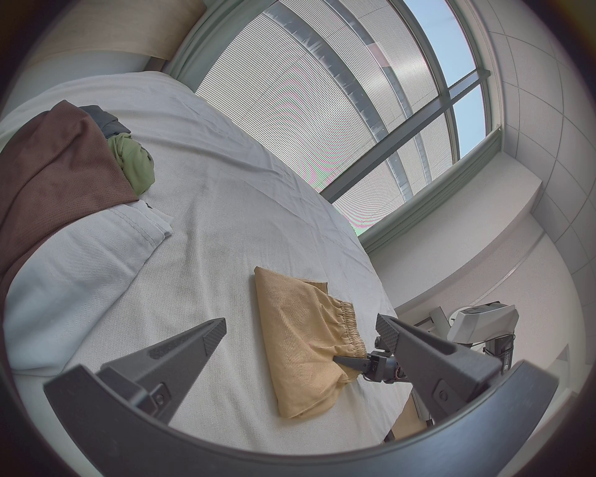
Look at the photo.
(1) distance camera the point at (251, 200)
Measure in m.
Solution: Approximately 0.439 m.
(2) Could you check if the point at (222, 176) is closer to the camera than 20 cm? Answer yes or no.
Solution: no
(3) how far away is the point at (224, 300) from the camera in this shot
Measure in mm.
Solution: It's roughly 220 mm from the lens.
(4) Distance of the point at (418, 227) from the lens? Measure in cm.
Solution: Its depth is about 176.0 cm.
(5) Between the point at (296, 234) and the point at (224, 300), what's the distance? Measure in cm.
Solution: About 33.6 cm, straight-line.
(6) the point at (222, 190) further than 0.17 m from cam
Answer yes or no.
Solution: yes
